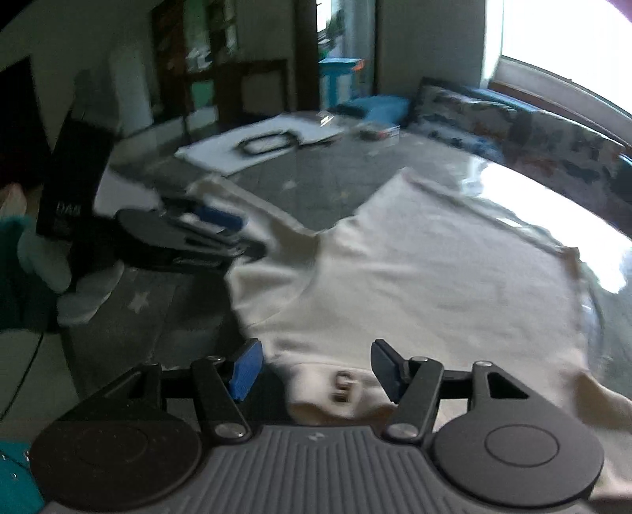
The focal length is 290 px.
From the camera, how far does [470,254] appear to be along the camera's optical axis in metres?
0.281

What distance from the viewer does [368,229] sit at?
1.009 feet

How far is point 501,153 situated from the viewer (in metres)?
1.324

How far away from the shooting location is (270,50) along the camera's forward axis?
216.2 centimetres

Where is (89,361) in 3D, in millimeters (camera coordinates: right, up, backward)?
(-195, -75, -189)

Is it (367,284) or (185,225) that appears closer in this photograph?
(185,225)

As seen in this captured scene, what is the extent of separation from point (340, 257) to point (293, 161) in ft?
0.837

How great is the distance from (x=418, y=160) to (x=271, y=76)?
2.619m

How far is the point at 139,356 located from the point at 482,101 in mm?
1936

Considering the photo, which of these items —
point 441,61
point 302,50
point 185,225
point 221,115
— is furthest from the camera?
point 221,115

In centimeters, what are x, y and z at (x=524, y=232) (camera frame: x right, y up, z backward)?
(27.6, 5.6, -31.5)

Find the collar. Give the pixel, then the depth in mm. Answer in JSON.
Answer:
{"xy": [339, 389], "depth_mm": 167}

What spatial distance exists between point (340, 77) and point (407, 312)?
3554 millimetres

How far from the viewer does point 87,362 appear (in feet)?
0.615

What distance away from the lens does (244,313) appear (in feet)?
0.723

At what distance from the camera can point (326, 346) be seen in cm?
20.0

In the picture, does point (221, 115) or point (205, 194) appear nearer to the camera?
point (205, 194)

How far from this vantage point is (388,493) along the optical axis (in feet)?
0.127
